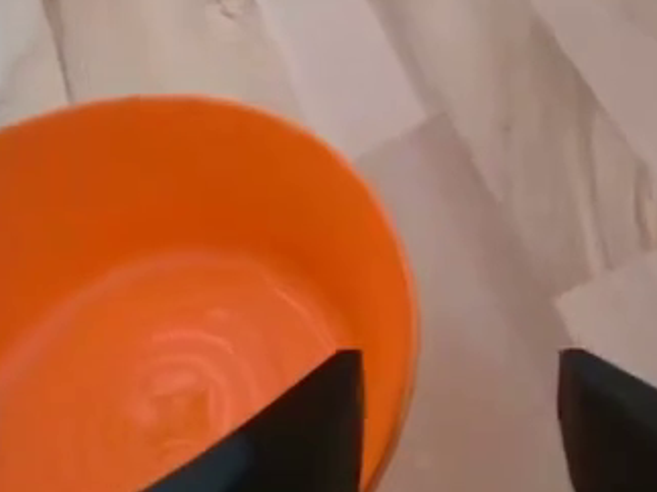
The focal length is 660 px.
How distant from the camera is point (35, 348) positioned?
155 millimetres

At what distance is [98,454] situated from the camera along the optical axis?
144mm

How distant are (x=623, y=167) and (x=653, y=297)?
1.74 inches

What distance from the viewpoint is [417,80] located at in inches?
9.54

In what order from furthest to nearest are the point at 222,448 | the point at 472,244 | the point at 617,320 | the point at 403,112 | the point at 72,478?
the point at 403,112 > the point at 472,244 > the point at 617,320 > the point at 72,478 > the point at 222,448

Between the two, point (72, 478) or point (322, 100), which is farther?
point (322, 100)

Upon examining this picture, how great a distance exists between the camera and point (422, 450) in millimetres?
191

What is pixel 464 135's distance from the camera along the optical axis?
226 mm

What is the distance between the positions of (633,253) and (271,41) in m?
0.167

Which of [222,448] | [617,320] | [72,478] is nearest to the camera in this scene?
[222,448]

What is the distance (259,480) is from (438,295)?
14.9cm

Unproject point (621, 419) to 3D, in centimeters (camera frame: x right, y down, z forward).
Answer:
(3.5, 2.1, 7.4)

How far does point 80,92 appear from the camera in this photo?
0.995ft

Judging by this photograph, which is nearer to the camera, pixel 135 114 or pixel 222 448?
pixel 222 448

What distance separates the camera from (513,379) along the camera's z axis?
0.620ft

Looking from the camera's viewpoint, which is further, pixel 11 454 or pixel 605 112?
pixel 605 112

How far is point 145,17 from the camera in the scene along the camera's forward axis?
308mm

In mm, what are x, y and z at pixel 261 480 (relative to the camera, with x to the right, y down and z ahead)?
(-6, 23, 65)

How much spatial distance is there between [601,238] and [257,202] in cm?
11.1

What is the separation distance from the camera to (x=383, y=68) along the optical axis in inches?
9.84

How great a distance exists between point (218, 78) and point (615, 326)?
0.183 metres

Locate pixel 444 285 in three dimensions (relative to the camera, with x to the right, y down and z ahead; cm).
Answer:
(3.7, 1.3, 20.8)

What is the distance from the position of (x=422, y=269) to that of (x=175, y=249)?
0.086m
